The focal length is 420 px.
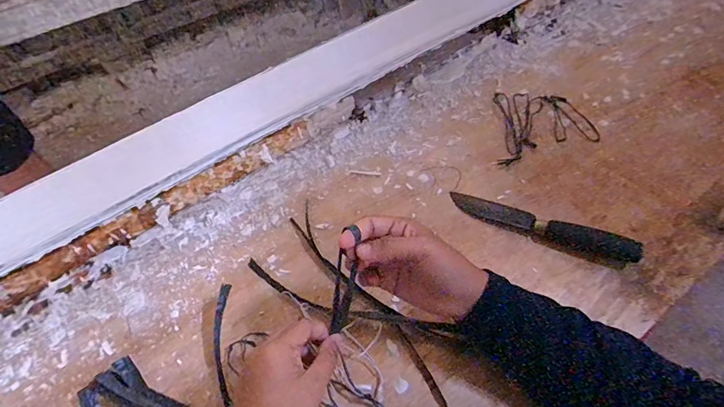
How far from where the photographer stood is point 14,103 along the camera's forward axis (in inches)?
71.80

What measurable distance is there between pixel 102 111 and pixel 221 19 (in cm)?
74.7

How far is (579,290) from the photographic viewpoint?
0.455 meters

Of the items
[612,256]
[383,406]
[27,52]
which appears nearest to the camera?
[383,406]

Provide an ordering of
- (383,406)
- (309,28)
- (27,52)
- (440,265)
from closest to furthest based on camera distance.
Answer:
(440,265)
(383,406)
(27,52)
(309,28)

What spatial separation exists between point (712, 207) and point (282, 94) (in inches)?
21.87

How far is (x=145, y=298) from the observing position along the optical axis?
1.602ft

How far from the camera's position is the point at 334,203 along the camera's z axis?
55.3 cm

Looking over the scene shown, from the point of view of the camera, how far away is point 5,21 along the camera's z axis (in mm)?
1031

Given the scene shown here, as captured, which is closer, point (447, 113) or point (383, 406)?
point (383, 406)

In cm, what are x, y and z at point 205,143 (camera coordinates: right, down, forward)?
(-20.4, -7.8, 55.2)

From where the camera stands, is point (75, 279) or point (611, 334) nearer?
point (611, 334)

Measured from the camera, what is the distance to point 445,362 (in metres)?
0.417

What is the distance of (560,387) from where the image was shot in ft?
1.241

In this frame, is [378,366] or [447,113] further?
[447,113]

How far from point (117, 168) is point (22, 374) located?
245mm

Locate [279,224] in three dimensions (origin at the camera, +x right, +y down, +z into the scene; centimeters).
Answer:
(-10.5, 2.6, 54.1)

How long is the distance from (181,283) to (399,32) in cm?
49.4

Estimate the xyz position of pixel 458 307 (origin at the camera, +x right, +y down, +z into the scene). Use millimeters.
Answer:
(80, 86, 352)

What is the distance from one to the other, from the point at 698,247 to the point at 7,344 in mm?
775

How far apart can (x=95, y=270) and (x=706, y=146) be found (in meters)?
0.798

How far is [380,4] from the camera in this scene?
2.263m

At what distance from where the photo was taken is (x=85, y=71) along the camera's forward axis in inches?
77.76
